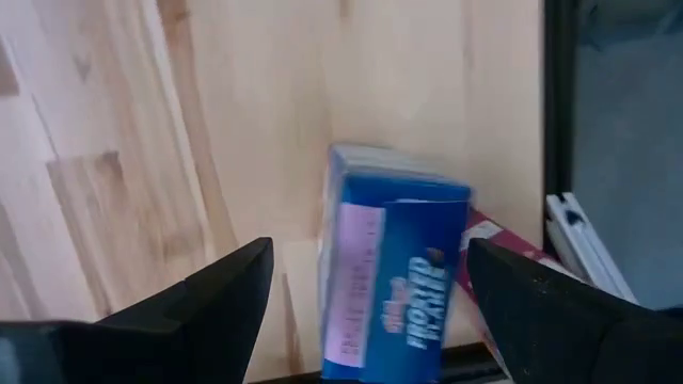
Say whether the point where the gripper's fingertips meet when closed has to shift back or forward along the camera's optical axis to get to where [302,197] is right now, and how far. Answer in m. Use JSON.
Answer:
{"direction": "forward", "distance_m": 0.129}

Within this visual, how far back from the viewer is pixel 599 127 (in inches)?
36.07

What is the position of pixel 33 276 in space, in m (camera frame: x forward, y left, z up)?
(0.232, 0.210, -0.056)

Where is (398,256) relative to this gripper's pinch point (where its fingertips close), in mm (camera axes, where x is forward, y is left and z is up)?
(8, -8, -2)

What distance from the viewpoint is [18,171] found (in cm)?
21.6

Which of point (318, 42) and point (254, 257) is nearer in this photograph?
point (254, 257)

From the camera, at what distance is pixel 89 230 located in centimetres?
22.9

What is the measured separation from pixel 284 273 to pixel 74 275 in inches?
5.63

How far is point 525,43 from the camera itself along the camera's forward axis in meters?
0.229

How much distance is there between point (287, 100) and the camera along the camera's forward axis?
0.223m

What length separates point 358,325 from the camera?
4.77 inches

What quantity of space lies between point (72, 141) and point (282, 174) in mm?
133

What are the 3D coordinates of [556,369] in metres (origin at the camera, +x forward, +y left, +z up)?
(0.070, -0.043, -0.036)

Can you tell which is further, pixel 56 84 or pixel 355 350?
pixel 56 84

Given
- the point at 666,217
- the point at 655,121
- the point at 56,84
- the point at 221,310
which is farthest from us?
the point at 666,217

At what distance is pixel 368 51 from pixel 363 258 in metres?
0.154

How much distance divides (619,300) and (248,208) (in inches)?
8.17

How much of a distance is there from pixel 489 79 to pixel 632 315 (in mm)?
203

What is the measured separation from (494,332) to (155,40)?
0.233 meters

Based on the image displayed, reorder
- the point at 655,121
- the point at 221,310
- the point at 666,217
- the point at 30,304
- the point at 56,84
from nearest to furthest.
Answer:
the point at 221,310 < the point at 56,84 < the point at 30,304 < the point at 655,121 < the point at 666,217

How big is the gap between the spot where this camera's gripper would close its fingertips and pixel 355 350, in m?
0.040

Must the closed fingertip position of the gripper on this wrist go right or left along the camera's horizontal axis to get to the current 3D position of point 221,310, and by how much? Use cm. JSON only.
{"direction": "left", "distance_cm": 3.5}

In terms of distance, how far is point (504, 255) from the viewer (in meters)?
0.091

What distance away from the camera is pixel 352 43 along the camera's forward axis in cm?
21.9

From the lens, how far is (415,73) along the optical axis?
22.7cm

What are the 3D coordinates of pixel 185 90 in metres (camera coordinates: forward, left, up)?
(0.216, 0.099, 0.066)

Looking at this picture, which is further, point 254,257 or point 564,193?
point 564,193
